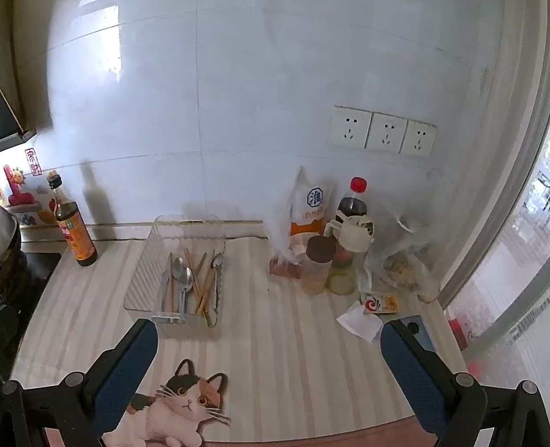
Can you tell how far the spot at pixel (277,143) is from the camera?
about 53.5 cm
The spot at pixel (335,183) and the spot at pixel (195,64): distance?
about 39.5 cm
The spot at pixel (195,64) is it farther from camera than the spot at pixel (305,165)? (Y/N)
N
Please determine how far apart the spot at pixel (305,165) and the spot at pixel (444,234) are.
about 38.8 cm
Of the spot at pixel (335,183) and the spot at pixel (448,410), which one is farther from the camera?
the spot at pixel (335,183)
